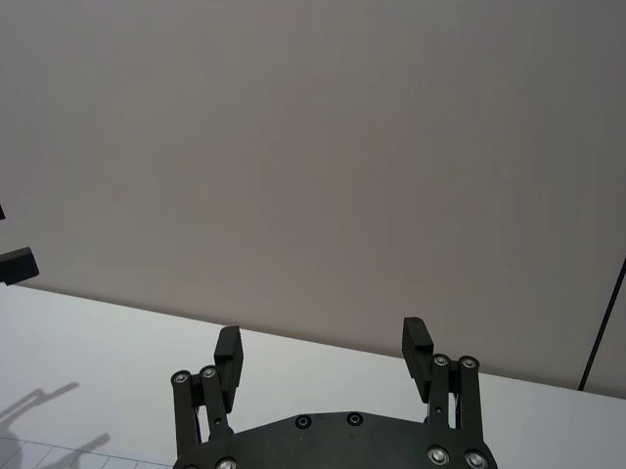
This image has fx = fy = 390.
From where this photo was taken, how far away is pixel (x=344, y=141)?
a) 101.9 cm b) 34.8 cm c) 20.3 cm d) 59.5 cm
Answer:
b
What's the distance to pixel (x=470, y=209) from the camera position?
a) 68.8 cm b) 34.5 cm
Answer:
b
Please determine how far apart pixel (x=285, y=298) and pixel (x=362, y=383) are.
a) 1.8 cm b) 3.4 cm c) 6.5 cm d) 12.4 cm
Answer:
d
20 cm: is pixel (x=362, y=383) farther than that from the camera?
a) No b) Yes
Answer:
b
